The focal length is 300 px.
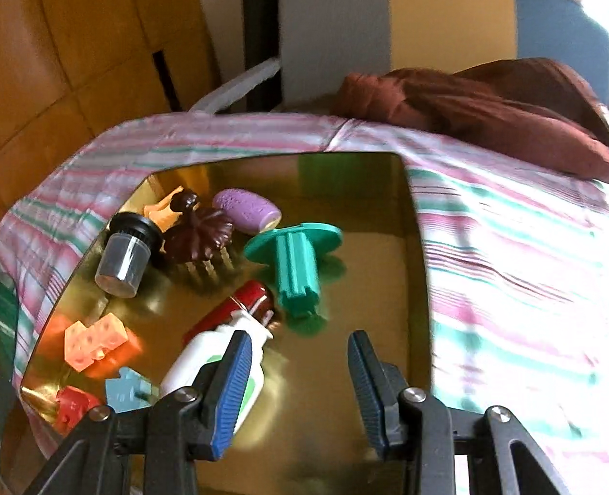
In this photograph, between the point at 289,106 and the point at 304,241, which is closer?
the point at 304,241

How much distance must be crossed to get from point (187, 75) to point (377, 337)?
134.6 centimetres

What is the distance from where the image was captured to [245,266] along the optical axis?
9.87 inches

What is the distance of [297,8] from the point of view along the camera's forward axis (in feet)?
2.436

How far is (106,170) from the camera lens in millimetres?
476

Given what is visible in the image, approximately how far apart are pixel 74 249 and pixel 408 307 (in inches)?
15.69

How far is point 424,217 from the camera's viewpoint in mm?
265

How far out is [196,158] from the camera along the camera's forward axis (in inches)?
16.15

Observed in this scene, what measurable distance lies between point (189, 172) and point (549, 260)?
15.00 inches

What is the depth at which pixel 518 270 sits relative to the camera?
0.209m

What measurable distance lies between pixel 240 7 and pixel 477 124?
4.043 feet

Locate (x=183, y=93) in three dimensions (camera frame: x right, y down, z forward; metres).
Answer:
(-0.526, -0.684, 1.103)

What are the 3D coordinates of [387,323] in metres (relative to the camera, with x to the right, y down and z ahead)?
(0.058, 0.053, 0.197)

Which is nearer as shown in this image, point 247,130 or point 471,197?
point 471,197

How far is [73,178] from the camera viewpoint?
1.649 feet

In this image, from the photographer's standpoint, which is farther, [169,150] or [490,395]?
[169,150]

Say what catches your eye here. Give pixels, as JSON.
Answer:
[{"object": "glue bottle", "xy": [208, 356]}]

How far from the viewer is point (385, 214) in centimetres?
27.0
